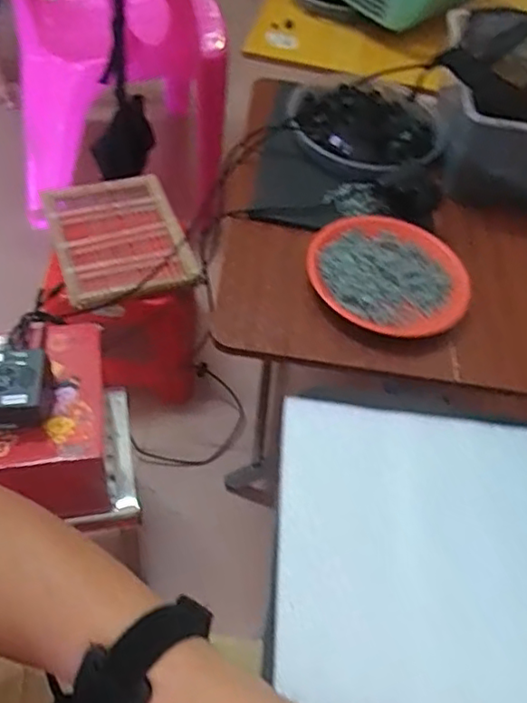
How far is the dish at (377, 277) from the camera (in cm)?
77.6
